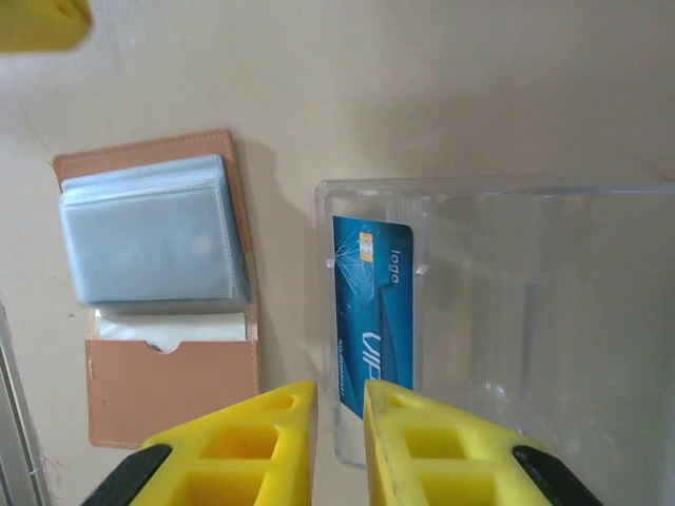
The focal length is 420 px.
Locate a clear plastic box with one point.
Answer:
(527,316)

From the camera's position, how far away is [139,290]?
0.204m

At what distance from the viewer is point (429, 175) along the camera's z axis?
0.170 m

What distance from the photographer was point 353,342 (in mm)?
168

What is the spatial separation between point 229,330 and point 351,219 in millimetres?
86

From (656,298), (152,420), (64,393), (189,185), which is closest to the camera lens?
(656,298)

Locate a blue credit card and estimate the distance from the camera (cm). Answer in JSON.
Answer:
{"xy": [374, 306], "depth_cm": 15.3}

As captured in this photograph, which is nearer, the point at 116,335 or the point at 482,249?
the point at 482,249

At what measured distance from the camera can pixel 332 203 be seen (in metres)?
0.184

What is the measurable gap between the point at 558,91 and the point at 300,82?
0.102m

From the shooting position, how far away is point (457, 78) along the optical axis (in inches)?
6.32

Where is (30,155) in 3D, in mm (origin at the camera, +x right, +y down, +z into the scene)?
(-168, -54, 226)

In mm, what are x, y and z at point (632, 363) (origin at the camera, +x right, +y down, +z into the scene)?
(117, 44, 162)

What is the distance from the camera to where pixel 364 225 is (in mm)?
154

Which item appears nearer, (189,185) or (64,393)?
(189,185)

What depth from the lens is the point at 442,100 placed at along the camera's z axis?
6.44 inches

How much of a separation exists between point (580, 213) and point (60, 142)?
0.824 feet

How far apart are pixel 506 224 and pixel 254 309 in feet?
0.394

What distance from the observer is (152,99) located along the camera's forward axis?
198 millimetres
